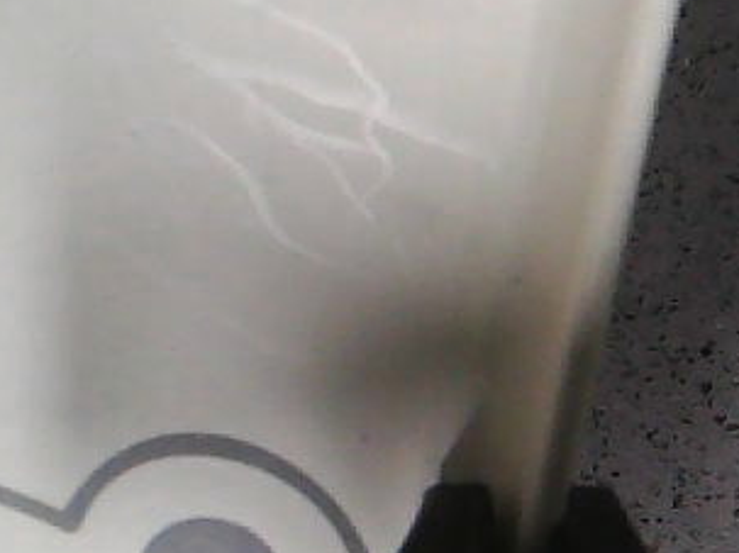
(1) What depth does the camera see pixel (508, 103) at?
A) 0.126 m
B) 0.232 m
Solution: A
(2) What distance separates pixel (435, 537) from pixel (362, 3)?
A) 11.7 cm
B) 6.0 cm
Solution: B
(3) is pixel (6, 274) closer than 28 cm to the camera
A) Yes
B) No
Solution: A
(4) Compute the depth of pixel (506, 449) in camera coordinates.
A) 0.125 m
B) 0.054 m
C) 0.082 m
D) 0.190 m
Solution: A
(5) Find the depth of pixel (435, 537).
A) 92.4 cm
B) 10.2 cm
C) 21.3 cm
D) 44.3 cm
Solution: B
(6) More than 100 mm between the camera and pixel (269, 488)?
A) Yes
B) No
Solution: A
